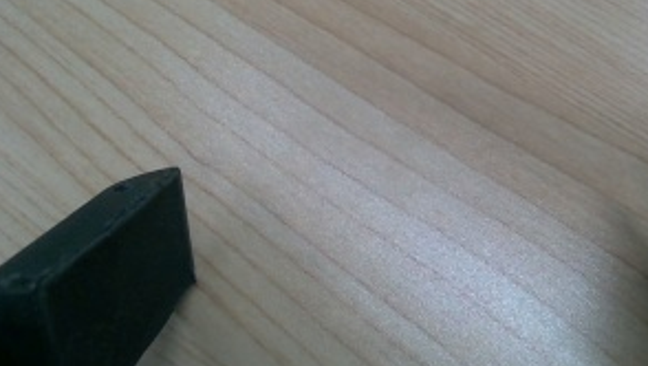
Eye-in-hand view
Operator: Check whether the surface at column 93, row 27 lies at a greater depth than the surface at column 527, row 287. (yes/no)
Robot: Yes
Operator: Please tell me the depth of the surface at column 364, row 56 as seen from the camera. Tell me briefly.
Robot: Roughly 11.7 cm.
Operator: the depth at the surface at column 95, row 234? Tell me briefly.
Robot: Roughly 6.5 cm from the viewpoint.
Operator: Camera distance of the surface at column 331, row 31? Tell me briefly.
Robot: Around 12.1 cm.
